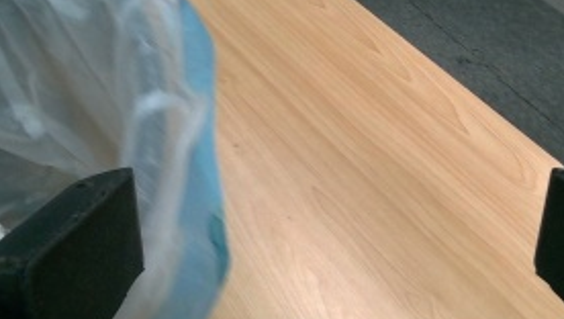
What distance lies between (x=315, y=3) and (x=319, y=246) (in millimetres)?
314

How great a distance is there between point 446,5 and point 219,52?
3.964 ft

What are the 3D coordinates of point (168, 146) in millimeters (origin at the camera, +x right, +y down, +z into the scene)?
(-33, -4, 132)

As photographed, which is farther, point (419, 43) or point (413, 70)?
point (419, 43)

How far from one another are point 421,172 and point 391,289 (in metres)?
0.122

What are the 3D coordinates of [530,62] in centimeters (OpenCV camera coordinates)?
(76.9, -30.1, 134.4)

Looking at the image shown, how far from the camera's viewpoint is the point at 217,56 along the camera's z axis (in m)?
0.505

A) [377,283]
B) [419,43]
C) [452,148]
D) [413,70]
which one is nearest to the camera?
[377,283]

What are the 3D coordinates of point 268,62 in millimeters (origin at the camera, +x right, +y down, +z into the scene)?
(-14, -109, 501)

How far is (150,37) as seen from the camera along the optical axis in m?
0.141

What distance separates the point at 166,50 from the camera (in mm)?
139

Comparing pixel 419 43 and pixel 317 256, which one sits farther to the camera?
pixel 419 43

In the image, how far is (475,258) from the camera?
38.9 centimetres

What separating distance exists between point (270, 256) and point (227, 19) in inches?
11.71

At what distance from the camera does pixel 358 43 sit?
518mm

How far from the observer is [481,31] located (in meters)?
1.407

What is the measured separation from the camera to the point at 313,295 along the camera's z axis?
1.216 feet

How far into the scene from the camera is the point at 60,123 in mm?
262

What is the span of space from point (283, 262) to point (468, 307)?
0.161 metres

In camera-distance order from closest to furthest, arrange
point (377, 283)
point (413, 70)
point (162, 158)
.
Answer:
point (162, 158), point (377, 283), point (413, 70)

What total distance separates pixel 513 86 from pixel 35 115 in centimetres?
134.0

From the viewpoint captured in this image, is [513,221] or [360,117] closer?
[513,221]

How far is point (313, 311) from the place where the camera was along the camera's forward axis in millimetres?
364
